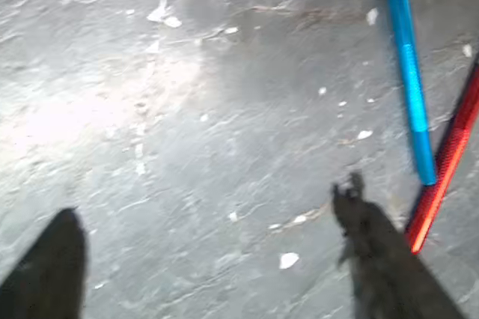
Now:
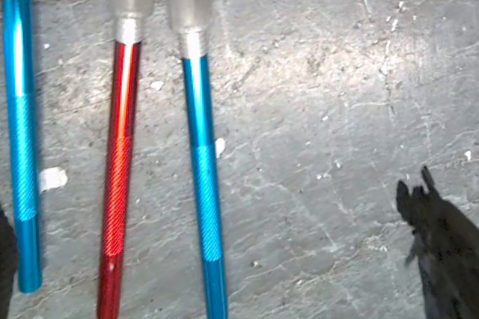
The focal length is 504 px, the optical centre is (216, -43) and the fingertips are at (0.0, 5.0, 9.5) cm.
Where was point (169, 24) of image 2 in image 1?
out of view
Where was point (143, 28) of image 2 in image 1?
out of view
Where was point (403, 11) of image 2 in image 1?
[147, 115]
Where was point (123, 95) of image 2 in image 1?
out of view
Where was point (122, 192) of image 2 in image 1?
out of view
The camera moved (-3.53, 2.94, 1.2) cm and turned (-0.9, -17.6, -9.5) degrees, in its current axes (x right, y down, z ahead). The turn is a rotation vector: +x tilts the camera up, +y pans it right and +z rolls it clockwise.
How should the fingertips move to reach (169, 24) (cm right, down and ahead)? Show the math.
Same point in image 1: out of view, so can't triangulate
Estimated depth ≈ 13.8 cm
Right of the camera = (x - centre x) * depth / focal length = (169 - 216) * 13.8 / 504 = -1.3 cm
Down from the camera = (y - centre y) * depth / focal length = (24 - (-43)) * 13.8 / 504 = 1.8 cm
From the fingertips = (right, down, depth) - fingertips = (-1.3, 1.8, 13.8) - (0.0, 5.0, 9.5) = (-1.3, -3.2, 4.3) cm
Between the fingers? no
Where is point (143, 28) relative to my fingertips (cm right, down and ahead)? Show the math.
Same point in image 1: out of view, so can't triangulate
Estimated depth ≈ 13.8 cm
Right of the camera = (x - centre x) * depth / focal length = (143 - 216) * 13.8 / 504 = -2.0 cm
Down from the camera = (y - centre y) * depth / focal length = (28 - (-43)) * 13.8 / 504 = 1.9 cm
From the fingertips = (right, down, depth) - fingertips = (-2.0, 1.9, 13.8) - (0.0, 5.0, 9.5) = (-2.0, -3.1, 4.3) cm
Between the fingers? no
